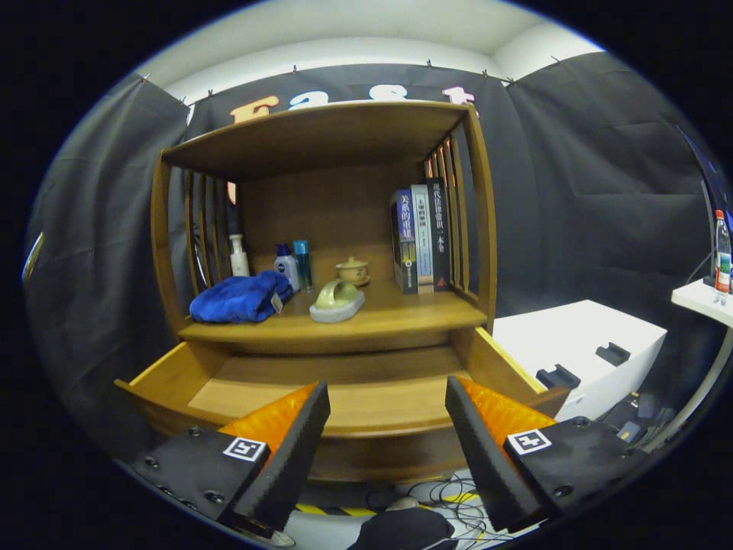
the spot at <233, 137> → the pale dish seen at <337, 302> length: 16 in.
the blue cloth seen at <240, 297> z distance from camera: 16 in.
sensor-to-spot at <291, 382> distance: 16 in.
